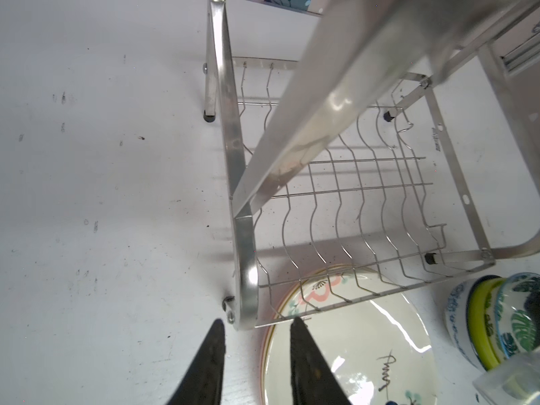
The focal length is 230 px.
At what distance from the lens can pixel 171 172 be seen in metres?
0.275

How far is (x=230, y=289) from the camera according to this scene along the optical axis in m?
0.264

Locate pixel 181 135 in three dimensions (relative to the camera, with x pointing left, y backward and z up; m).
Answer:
(0.117, -0.289, 0.082)

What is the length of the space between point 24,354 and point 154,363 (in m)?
0.113

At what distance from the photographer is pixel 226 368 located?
0.245 meters

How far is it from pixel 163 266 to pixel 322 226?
20.5cm

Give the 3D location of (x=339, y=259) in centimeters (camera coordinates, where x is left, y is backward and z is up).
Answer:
(-9.2, -31.4, -7.1)

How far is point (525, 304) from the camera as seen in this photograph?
0.825 ft

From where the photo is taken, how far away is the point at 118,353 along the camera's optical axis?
0.218 m

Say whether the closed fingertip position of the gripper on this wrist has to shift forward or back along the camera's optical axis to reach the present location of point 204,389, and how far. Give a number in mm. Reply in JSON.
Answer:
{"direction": "back", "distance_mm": 33}

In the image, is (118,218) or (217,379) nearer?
(217,379)

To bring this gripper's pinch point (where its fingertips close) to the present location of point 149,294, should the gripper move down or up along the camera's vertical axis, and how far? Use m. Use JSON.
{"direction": "down", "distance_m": 0.042}

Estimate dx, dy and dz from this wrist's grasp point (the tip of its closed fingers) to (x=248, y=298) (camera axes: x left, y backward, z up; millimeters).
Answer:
(6, -37, -3)

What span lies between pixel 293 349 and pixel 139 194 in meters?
0.242

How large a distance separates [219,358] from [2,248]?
0.915 ft

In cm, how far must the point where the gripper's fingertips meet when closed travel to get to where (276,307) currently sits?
19.3

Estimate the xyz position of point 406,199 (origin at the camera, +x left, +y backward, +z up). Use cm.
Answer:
(-21.3, -37.2, 0.5)

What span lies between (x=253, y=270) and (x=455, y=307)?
31.4cm

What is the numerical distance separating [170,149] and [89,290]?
168 mm

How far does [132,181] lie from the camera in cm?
25.8

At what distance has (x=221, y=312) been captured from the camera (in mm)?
255

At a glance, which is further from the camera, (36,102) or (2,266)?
(36,102)

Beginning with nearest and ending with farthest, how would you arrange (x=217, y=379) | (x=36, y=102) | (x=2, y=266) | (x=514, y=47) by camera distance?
(x=217, y=379)
(x=2, y=266)
(x=36, y=102)
(x=514, y=47)

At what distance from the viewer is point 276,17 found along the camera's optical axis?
391 millimetres

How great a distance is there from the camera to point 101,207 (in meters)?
0.242

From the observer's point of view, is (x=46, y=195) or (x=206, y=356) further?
(x=46, y=195)

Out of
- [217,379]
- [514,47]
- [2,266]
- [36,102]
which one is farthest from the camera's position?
[514,47]
